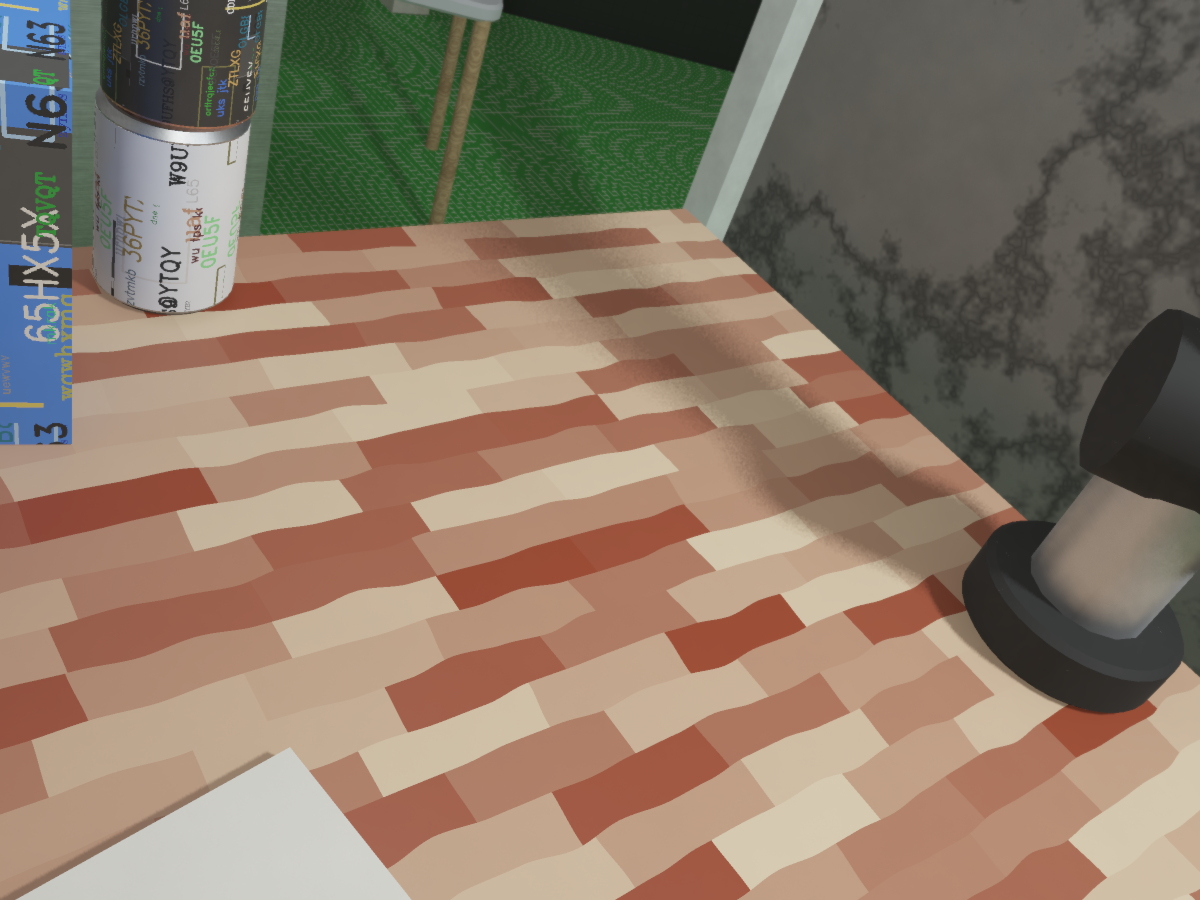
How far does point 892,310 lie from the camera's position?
84.8cm

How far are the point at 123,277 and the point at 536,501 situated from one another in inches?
9.82

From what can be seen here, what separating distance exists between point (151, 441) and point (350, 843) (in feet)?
0.767

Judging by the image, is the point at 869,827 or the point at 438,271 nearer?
the point at 869,827

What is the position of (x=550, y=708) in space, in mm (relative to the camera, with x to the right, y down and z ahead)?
(-22, 113, 481)

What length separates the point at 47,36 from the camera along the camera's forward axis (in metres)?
0.432

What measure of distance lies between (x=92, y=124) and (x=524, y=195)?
3.243 feet

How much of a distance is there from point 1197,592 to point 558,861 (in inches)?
19.12

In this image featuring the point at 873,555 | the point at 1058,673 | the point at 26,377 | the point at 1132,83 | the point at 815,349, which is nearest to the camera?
the point at 26,377

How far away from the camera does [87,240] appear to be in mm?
1683

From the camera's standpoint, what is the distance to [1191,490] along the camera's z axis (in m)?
0.512

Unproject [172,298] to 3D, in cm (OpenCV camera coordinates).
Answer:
(-23.0, -8.2, 59.5)

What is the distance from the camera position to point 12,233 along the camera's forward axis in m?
0.436

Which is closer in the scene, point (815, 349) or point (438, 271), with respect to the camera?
point (438, 271)

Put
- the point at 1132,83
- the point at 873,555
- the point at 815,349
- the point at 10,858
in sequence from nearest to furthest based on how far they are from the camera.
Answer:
the point at 10,858 → the point at 873,555 → the point at 1132,83 → the point at 815,349

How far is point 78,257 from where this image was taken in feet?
2.036

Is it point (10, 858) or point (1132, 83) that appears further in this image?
point (1132, 83)

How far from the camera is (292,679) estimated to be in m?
0.454

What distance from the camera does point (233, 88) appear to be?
21.11 inches

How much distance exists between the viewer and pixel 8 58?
1.346 feet

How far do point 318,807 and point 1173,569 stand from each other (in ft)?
1.372

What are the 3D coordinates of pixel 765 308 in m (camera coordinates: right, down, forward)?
(0.122, -0.104, 0.814)

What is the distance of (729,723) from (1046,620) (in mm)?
190
